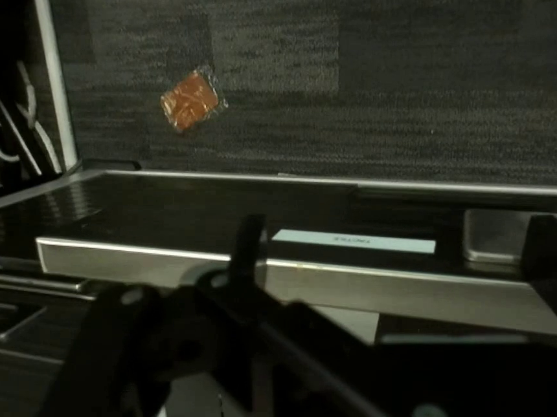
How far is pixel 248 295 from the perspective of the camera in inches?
4.30

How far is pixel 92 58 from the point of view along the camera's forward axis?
1209mm

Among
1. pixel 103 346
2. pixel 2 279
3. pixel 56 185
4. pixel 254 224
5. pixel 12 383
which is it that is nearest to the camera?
pixel 103 346

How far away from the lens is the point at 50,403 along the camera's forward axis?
79mm

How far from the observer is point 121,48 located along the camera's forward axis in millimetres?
1178

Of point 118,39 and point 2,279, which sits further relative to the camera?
point 118,39

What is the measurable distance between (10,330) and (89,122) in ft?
3.010

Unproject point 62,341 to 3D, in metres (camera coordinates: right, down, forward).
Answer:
(-0.180, 0.112, 0.413)

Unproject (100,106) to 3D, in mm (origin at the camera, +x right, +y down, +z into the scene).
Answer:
(-445, -255, 1232)

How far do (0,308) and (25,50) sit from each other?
94.2cm

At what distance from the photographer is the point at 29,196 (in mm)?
873

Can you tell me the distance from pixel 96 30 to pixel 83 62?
3.42 inches

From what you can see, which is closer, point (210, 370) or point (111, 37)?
point (210, 370)

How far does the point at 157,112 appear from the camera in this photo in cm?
118.4

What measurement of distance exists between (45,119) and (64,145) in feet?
0.253

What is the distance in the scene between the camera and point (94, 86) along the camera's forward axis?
4.019ft

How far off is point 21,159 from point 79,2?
0.423 metres

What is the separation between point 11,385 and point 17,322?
0.322ft

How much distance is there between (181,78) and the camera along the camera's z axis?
114.2 cm

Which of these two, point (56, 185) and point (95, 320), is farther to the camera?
point (56, 185)

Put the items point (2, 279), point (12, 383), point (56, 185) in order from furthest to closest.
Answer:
1. point (56, 185)
2. point (2, 279)
3. point (12, 383)

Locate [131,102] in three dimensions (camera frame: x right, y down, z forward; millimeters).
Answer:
(-360, -261, 1203)

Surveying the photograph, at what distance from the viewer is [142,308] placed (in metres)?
0.103
